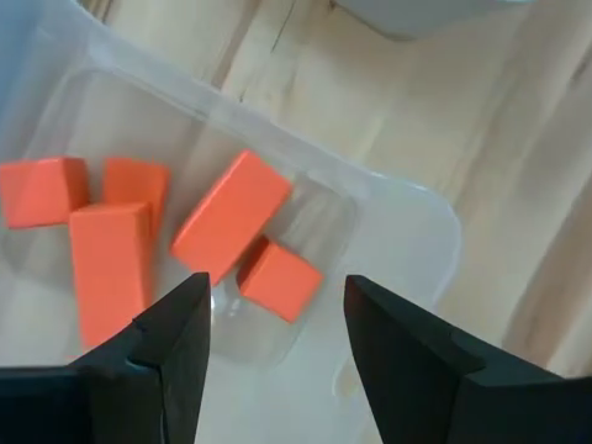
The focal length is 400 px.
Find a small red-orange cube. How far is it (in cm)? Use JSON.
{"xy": [279, 281], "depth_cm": 19.8}
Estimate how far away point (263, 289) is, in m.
0.198
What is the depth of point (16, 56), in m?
0.185
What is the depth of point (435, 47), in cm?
21.5
